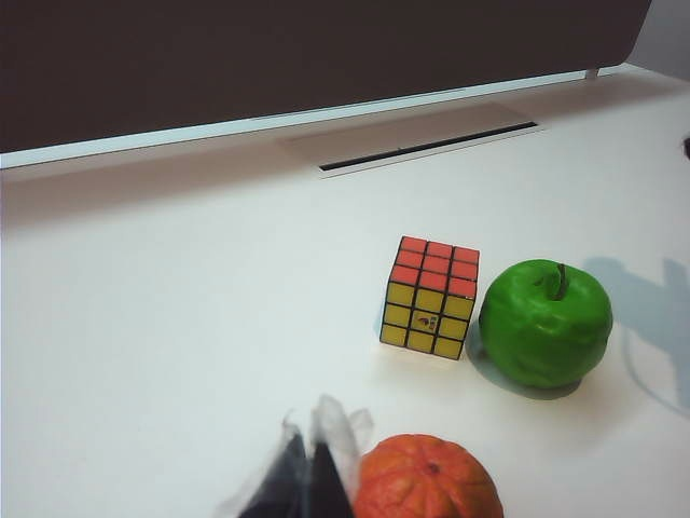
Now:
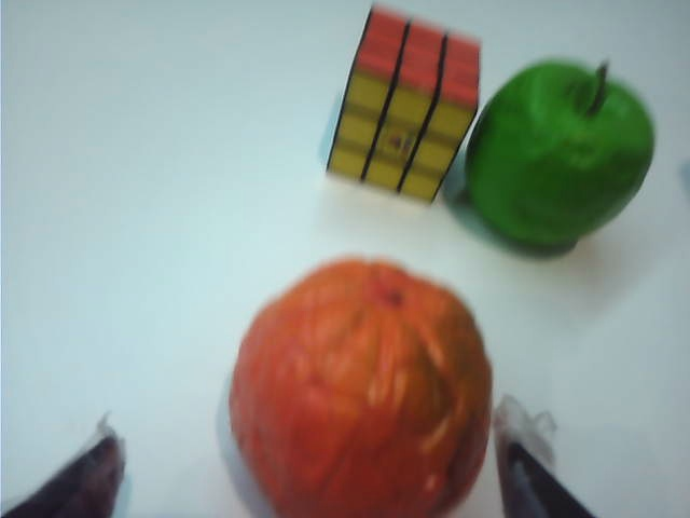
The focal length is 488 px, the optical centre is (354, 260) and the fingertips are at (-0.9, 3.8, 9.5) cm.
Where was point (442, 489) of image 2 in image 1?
out of view
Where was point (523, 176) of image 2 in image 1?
[515, 342]
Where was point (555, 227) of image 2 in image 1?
[548, 376]
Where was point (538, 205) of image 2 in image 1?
[529, 361]
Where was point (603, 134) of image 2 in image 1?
[563, 312]
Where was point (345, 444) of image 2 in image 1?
out of view
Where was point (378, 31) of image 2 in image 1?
[407, 252]
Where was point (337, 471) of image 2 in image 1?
out of view
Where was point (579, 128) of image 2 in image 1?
[546, 310]
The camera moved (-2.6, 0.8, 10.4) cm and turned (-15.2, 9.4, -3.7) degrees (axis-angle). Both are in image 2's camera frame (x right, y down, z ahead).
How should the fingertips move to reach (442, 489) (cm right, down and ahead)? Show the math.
Match in image 1: out of view, so can't triangulate
Estimated depth ~ 10.8 cm
Right of the camera = (x - centre x) * depth / focal length = (442 - 354) * 10.8 / 488 = 1.9 cm
Down from the camera = (y - centre y) * depth / focal length = (489 - 260) * 10.8 / 488 = 5.1 cm
Offset = (right, down, depth) - fingertips = (1.9, 5.1, 10.8) - (-0.9, 3.8, 9.5) = (2.8, 1.3, 1.3) cm
Between the fingers? maybe
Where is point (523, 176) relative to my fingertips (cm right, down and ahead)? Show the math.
Match in image 1: (515, 342)
Lens distortion: small
Without the rotation = (515, 342) rotated by (15.2, -9.4, 3.7) degrees = (427, 218)
Shift in x = 427 - 523 = -96 px
Pixels from centre = 427 - 354 = 73 px
Depth = (focal length * move right - pixels from centre * move ahead) / shift = (488 * (-2.6) - 73 * 10.4) / (-96) = (-1268.8 - 759.2) / (-96) = -2028 / (-96) = 21.1 cm
Right of the camera = (x - centre x) * depth / focal length = (523 - 354) * 21.1 / 488 = 7.3 cm
Down from the camera = (y - centre y) * depth / focal length = (176 - 260) * 21.1 / 488 = -3.6 cm
Offset = (right, down, depth) - fingertips = (7.3, -3.6, 21.1) - (-0.9, 3.8, 9.5) = (8.2, -7.4, 11.6) cm
Between the fingers? no
